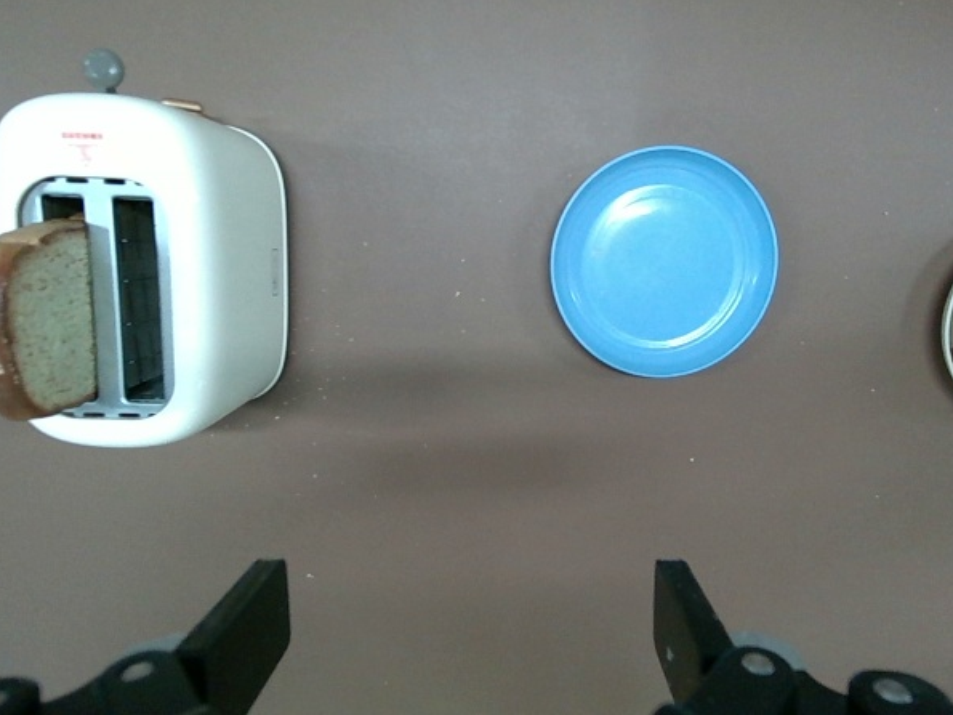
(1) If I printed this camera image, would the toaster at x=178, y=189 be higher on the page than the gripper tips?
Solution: Yes.
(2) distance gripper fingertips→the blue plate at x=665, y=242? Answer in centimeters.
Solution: 43.5cm.
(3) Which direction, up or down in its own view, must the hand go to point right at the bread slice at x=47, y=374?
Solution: Up.
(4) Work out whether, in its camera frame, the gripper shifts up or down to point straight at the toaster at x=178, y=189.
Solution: Up.
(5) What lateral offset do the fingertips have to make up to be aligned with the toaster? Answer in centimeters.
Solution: Left by 19.4cm.
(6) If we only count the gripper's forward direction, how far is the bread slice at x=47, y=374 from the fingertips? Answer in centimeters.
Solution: 18.2cm.
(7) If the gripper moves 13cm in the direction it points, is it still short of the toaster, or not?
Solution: Yes.
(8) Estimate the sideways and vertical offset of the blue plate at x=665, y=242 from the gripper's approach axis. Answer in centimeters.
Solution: Right by 14.4cm / up by 11.1cm.
